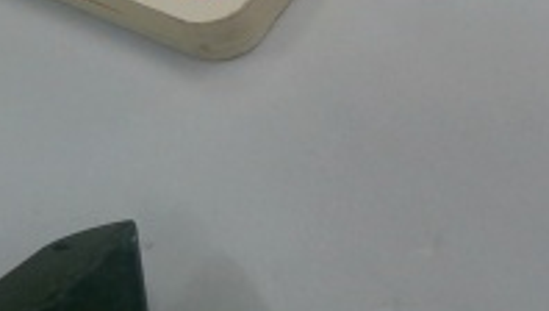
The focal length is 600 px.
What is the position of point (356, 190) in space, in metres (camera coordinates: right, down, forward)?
(0.015, 0.006, 0.108)

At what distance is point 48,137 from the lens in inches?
4.91

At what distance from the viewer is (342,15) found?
13.0 cm

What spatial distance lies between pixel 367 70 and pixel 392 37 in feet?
0.033

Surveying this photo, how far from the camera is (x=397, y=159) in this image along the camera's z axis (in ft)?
0.360

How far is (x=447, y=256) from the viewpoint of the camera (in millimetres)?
98

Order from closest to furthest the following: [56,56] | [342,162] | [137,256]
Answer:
[137,256]
[342,162]
[56,56]

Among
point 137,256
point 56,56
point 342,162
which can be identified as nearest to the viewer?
point 137,256

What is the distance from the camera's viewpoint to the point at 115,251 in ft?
0.256

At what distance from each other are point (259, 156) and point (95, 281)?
0.153 feet

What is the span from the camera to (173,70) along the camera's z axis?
5.06 inches

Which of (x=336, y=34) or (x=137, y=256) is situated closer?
(x=137, y=256)

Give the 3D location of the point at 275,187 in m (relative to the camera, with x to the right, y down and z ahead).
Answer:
(0.001, 0.006, 0.111)

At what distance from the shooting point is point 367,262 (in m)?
0.100

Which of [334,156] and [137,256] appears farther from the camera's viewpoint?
[334,156]

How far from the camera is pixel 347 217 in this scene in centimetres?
10.5

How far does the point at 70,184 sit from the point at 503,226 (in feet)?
0.257

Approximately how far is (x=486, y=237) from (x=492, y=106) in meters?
0.028

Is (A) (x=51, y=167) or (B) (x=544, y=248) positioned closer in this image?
(B) (x=544, y=248)

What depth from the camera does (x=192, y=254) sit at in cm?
10.7

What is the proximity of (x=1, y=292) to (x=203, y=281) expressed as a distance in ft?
0.127

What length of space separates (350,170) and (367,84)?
0.020 meters

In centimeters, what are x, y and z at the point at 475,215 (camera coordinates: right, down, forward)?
(3.5, 1.0, 10.1)
